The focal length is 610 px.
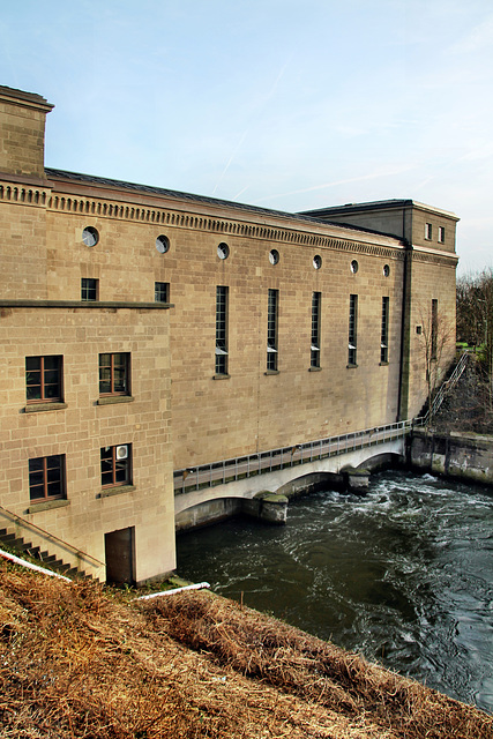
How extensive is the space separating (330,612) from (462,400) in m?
25.7

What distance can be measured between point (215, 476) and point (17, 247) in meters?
11.2

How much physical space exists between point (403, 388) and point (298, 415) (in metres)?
10.9

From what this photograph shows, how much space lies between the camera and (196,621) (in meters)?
11.4

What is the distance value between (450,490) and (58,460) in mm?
23000

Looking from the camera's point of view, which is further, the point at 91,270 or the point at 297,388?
the point at 297,388

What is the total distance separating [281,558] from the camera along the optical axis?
21938 millimetres

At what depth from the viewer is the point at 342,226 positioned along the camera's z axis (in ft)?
117

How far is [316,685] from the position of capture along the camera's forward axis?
31.4 ft

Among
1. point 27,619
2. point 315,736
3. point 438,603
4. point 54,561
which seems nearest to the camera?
point 315,736

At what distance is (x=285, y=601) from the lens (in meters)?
18.6

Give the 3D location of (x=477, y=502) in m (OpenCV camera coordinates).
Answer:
(11.17, 6.45, 29.66)

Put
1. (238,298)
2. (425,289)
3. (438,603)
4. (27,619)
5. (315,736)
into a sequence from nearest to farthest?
(315,736) → (27,619) → (438,603) → (238,298) → (425,289)

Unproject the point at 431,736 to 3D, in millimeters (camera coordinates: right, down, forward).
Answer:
(2572, 5105, 8539)

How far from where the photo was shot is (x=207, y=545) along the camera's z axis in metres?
22.9

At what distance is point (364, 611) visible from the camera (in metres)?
18.2

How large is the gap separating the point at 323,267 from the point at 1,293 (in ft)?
56.7

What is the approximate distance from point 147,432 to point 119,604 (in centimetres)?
571

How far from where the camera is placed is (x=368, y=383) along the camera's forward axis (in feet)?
114

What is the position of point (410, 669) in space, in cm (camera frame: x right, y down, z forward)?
(410, 749, 1533)

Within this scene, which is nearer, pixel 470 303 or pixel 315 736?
pixel 315 736

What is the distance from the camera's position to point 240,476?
24.8 metres

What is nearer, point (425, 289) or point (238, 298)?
point (238, 298)
